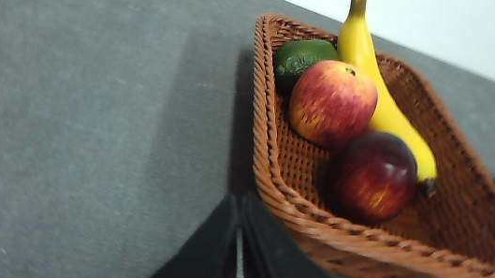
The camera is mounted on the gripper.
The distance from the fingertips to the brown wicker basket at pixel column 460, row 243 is 25.1 centimetres.
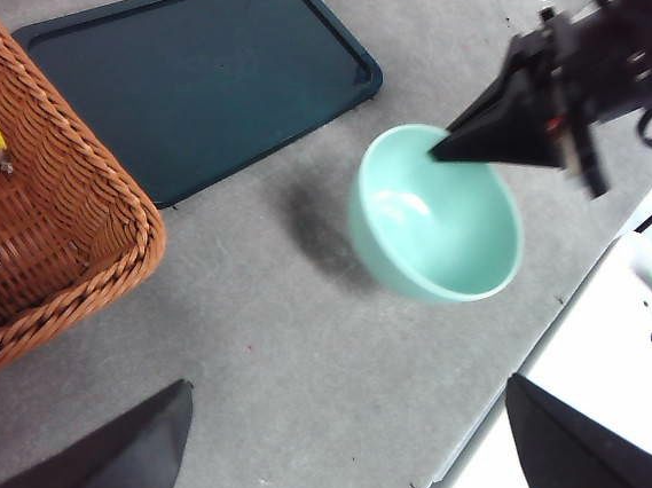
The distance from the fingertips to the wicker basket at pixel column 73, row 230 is 25.6 centimetres.
